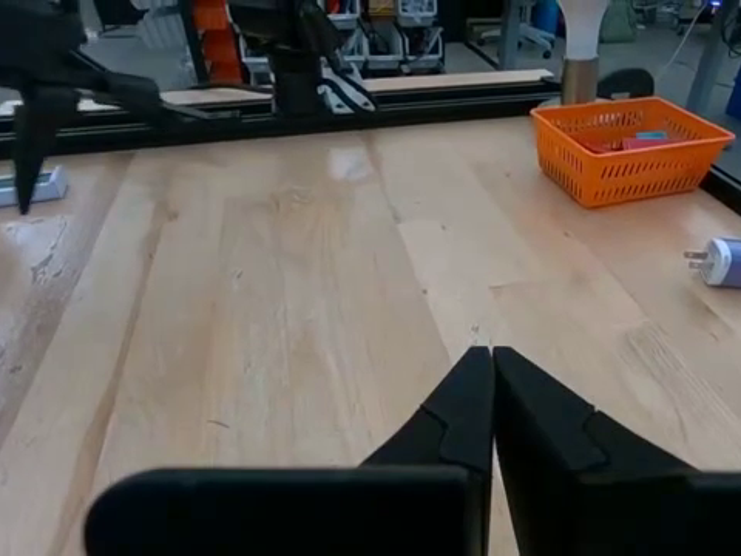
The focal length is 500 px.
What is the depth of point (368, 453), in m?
0.251
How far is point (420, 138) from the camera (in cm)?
56.7
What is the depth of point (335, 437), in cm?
25.8
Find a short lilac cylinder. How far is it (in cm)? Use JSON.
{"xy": [737, 264], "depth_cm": 34.7}
